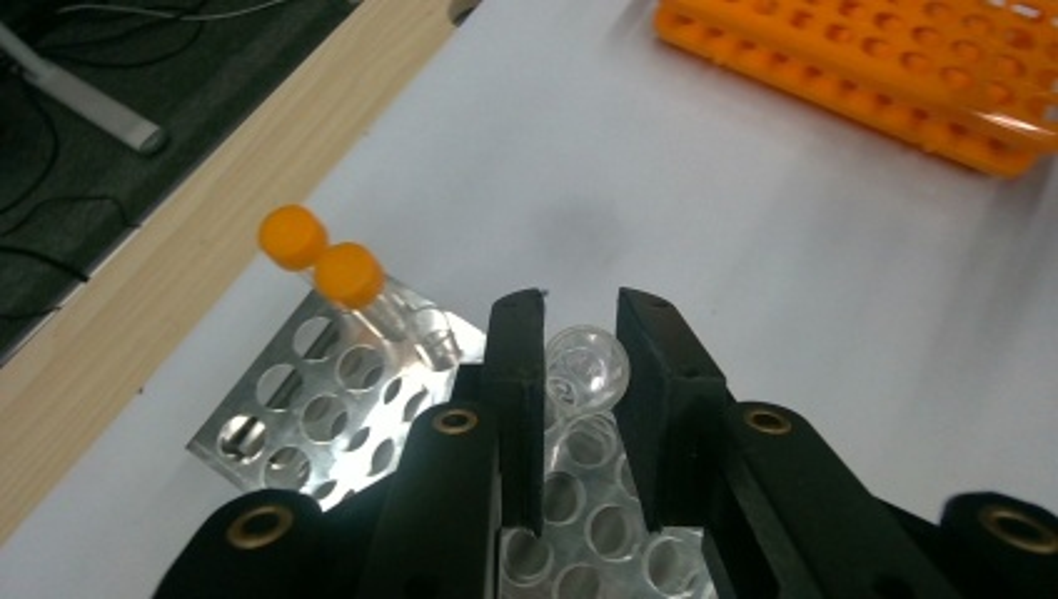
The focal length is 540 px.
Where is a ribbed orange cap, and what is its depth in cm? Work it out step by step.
Position in the image: (293, 233)
Edges: (267, 215), (315, 255)
Apparent size = sqrt((315 - 267)^2 + (255 - 215)^2) = 62 px
True size ≈ 2.2 cm
Depth = focal length * true size / apparent size = 540 * 2.2 / 62 = 19.2 cm
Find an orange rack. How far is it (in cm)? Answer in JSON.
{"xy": [934, 68], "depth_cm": 29.8}
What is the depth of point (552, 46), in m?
0.37
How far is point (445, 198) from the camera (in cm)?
33.3
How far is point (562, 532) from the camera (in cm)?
19.6
